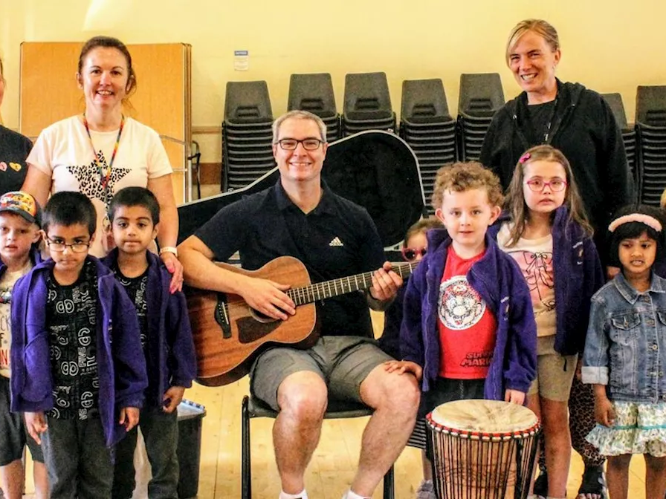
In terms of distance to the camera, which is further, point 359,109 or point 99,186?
point 359,109

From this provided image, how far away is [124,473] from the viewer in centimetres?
273

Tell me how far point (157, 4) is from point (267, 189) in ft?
18.0

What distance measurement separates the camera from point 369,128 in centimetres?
741

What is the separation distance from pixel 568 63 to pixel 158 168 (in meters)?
6.24

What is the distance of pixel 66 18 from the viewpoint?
26.0 feet

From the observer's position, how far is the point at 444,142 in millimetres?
7448

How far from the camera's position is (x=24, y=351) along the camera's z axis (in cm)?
244

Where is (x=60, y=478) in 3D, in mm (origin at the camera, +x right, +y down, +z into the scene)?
(-765, 645, 2482)

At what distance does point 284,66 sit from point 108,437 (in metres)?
6.03

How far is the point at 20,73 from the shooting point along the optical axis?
7729mm

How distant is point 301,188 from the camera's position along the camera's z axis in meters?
2.89

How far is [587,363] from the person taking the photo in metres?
2.61

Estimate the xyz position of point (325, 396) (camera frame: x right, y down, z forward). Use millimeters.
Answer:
(-21, 441, 2604)

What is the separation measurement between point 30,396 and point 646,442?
1.78 m

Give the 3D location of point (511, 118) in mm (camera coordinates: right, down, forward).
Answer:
(641, -472, 3113)

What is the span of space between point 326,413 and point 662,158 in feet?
19.6

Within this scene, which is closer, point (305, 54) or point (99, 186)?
point (99, 186)

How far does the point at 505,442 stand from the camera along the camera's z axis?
2.27 metres

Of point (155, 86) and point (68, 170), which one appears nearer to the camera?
point (68, 170)

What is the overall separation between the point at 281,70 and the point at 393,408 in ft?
19.4
